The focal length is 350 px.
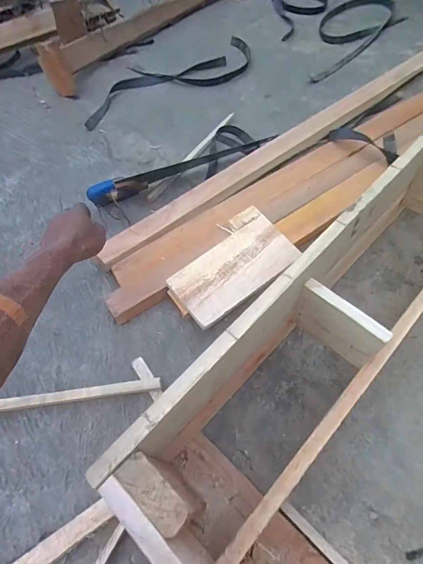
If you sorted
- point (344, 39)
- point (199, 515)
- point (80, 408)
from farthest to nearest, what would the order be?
point (344, 39), point (80, 408), point (199, 515)

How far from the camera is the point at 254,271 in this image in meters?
0.664

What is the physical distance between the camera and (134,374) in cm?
60.8

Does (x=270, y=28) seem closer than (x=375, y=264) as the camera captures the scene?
No

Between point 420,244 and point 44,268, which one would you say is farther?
point 420,244

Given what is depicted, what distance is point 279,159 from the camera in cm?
86.1

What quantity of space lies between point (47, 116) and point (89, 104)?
13.4 centimetres

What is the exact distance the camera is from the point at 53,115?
106.7cm

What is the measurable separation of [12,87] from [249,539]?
138.5 centimetres

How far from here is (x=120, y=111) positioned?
102.2 cm

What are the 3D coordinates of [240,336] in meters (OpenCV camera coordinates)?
(0.032, 0.061, 0.396)

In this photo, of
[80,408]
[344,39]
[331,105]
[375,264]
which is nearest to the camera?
[80,408]

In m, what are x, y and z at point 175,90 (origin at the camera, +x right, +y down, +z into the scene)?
(-0.110, -0.584, 1.084)

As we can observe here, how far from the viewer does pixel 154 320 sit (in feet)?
2.206

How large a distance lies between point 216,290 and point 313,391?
239 millimetres

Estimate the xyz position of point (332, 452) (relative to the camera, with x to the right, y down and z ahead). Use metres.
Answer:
(0.183, 0.259, 0.538)

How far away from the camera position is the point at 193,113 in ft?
3.302

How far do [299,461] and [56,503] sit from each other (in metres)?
0.369

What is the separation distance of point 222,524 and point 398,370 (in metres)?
0.372

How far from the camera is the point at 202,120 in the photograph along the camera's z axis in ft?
3.239

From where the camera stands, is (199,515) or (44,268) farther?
(199,515)

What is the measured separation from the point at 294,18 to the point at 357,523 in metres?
1.444

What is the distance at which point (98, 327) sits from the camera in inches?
26.29
